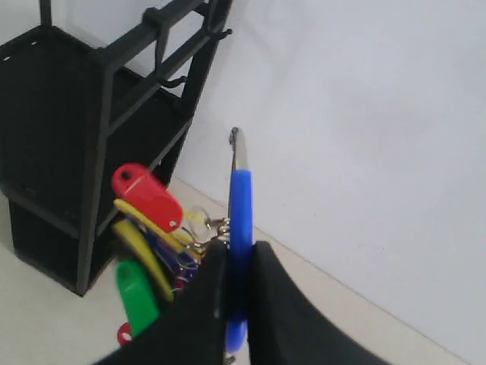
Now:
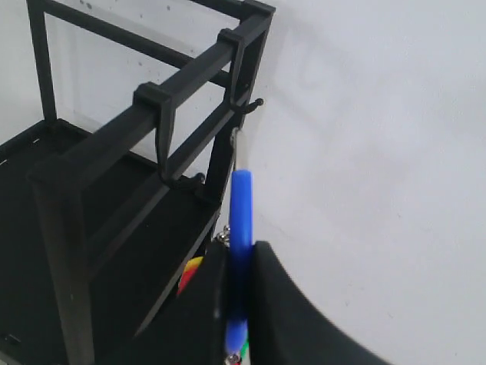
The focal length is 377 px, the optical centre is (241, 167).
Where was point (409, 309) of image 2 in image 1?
[328, 210]
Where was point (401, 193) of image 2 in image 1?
[331, 118]
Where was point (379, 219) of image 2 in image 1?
[314, 138]
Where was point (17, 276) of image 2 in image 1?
[28, 149]
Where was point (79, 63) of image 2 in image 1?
out of view
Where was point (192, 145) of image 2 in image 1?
[176, 58]
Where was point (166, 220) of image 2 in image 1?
[147, 123]
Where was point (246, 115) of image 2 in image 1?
[220, 41]
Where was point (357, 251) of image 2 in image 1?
[295, 163]
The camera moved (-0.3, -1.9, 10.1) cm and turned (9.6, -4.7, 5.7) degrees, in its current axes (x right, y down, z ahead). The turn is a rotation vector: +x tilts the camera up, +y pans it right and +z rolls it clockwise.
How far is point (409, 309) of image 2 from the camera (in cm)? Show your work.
Match in image 1: (328, 210)
Lens distortion: small
Corrected for the turn = (328, 210) rotated by (-9.6, 4.7, -5.7) degrees = (372, 267)
Parallax in y = 267 - 309 = -42 px
Pixels from centre = 267 - 167 = 100 px
Depth = (focal length * move down - pixels from centre * move ahead) / parallax = (377 * (-1.9) - 100 * 10.1) / (-42) = (-716.3 - 1010) / (-42) = -1726.3 / (-42) = 41.1 cm
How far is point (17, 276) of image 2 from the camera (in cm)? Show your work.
Match in image 1: (28, 149)
Lens distortion: small
Corrected for the turn = (28, 149) rotated by (-9.6, 4.7, -5.7) degrees = (68, 231)
Parallax in x = 68 - 17 = 51 px
Pixels from centre = 68 - 241 = -173 px
Depth = (focal length * move right - pixels from centre * move ahead) / parallax = (377 * (-0.3) - (-173) * 10.1) / 51 = (-113.1 - (-1747.3)) / 51 = 1634.2 / 51 = 32.0 cm
